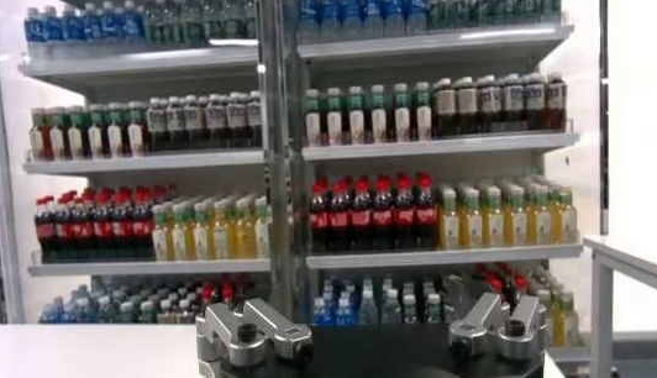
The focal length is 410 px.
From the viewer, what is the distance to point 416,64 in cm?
152.1

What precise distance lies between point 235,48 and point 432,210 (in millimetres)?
837

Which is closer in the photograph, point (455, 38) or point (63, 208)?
point (455, 38)

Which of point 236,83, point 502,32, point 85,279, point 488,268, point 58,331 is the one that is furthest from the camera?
point 85,279

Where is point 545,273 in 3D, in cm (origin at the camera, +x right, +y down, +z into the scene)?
(75.4, 29.4, 136.0)

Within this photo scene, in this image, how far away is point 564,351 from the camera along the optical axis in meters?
1.205

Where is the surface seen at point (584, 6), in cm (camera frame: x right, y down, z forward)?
(96.9, -68.9, 148.8)

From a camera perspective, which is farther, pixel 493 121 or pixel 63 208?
pixel 63 208

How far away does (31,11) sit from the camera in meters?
1.486

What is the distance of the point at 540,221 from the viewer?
4.010 ft

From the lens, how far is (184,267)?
1386 millimetres

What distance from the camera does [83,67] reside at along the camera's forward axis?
1472 millimetres

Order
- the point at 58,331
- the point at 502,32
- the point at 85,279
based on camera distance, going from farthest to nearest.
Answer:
the point at 85,279 → the point at 502,32 → the point at 58,331

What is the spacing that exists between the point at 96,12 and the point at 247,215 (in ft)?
2.887

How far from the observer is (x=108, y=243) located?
1467 mm

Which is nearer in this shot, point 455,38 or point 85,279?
point 455,38

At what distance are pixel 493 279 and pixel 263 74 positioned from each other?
3.240 ft

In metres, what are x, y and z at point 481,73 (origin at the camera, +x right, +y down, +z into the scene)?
(0.579, -0.437, 1.522)

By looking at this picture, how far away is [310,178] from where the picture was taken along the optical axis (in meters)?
1.433

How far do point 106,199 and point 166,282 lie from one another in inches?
15.22

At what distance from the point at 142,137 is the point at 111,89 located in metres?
0.462

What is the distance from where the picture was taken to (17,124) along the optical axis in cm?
210.6

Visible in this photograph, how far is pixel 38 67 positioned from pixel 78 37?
0.571ft
